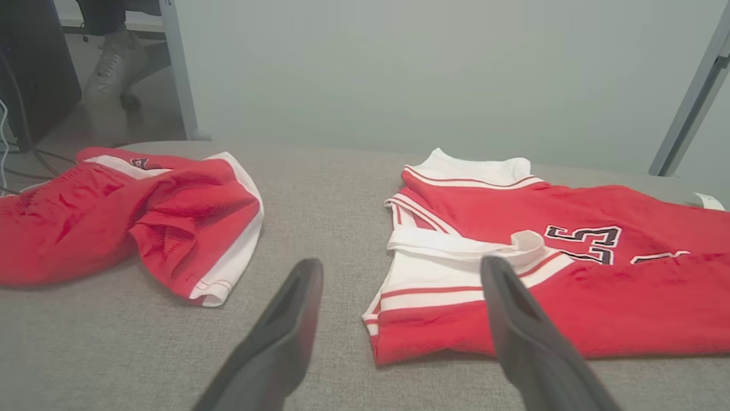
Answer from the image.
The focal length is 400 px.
Q1. What is the depth value of the spot at 135,118? Use inches.
A1. Approximately 65.8 in.

Q2. does the spot at 69,61 sit closer to the lens than the spot at 348,33 does
Return a boolean.
A2. False

Q3. At what distance from the camera does the spot at 116,116 appear? Use inches.
A3. Approximately 66.3 in.

Q4. Give me the depth of the spot at 555,205. Use inches.
A4. Approximately 15.0 in.

Q5. Would you say the spot at 109,239 lies more than 20 in from where the camera is? Return a boolean.
A5. False

